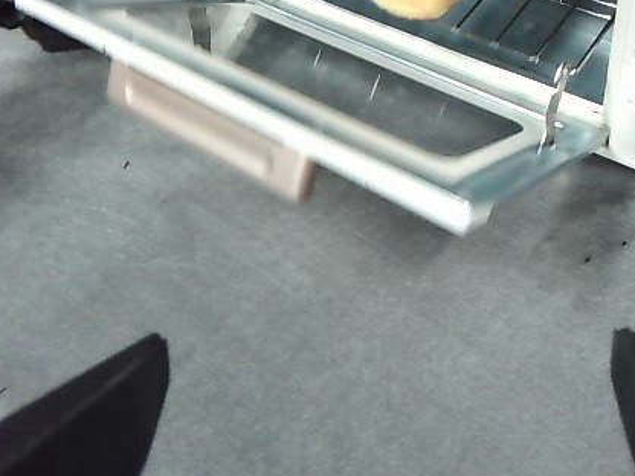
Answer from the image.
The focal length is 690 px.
the point at x=150, y=392 z-depth = 12.0 cm.
est. distance the point at x=17, y=369 to the point at x=328, y=394 = 18.1 cm.
the point at x=626, y=412 distance from the point at x=16, y=203 = 45.1 cm.
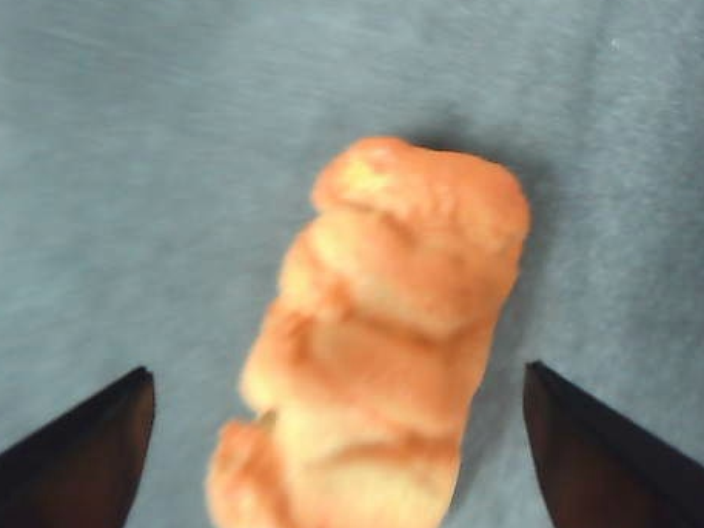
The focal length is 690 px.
the point at x=116, y=316 z-depth = 21.7 cm.
est. distance the point at x=453, y=240 to the bread at pixel x=372, y=364 = 3.6 cm.
the point at x=352, y=336 distance from the point at x=170, y=90 = 11.3 cm.
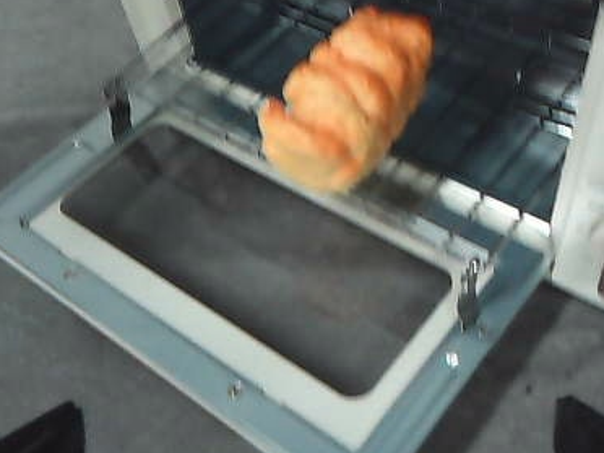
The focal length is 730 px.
the bread at pixel x=348, y=98 z-depth = 34.0 cm.
est. distance the bread at pixel x=348, y=98 to the point at x=184, y=59 = 18.6 cm.
the point at x=182, y=401 distance from the point at x=348, y=306 = 10.5 cm.
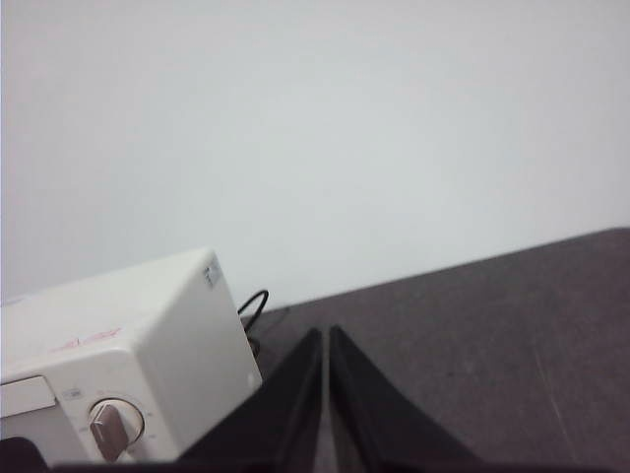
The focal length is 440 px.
the point at x=244, y=304 z-depth = 77.6 cm.
est. distance the point at x=213, y=319 to the point at x=388, y=310 = 32.3 cm.
the point at x=244, y=304 distance from the point at x=181, y=301 = 41.6 cm.
